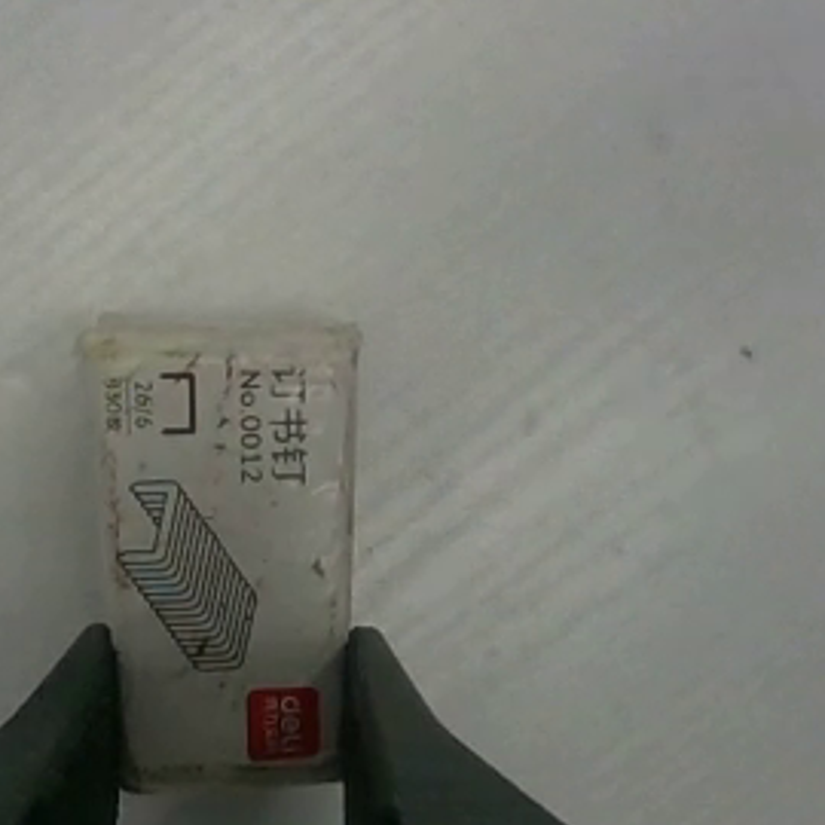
What is the longest dimension of the staple box at column 230, row 545?

5.3 centimeters

the staple box at column 230, row 545, width

2.8 centimeters

Given the staple box at column 230, row 545 and the counter at column 765, row 145, return the one closer to the camera.

the staple box

